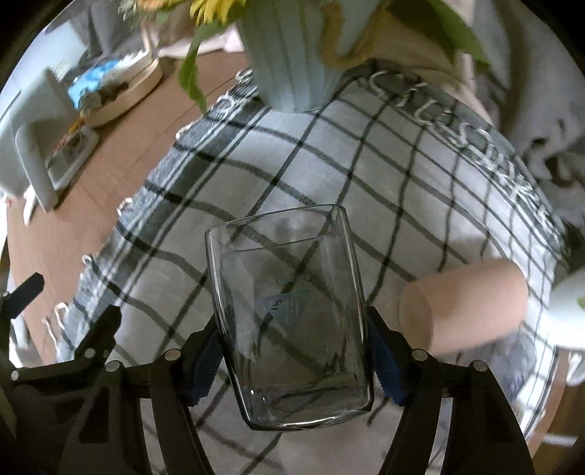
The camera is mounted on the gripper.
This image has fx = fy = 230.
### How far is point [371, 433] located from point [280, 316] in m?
approx. 0.156 m

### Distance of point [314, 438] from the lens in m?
approx. 0.136 m

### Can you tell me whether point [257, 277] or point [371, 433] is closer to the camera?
point [257, 277]

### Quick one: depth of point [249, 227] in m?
approx. 0.097 m

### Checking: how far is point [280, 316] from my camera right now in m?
approx. 0.088 m

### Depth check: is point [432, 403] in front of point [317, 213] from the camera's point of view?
yes

